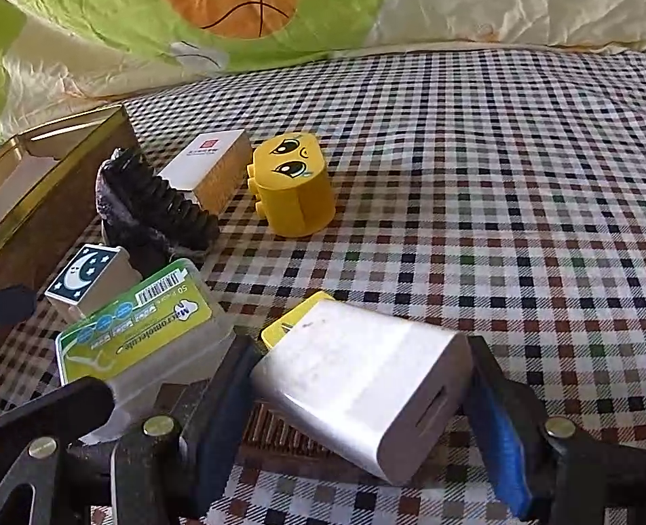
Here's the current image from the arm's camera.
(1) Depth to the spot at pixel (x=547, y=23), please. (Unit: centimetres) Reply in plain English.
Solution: About 33.0 centimeters.
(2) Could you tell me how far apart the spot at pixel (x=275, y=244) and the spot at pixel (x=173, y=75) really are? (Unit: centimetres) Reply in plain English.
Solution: They're about 36.3 centimeters apart.
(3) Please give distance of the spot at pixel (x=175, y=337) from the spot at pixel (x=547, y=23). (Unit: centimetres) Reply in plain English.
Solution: Around 43.2 centimeters.
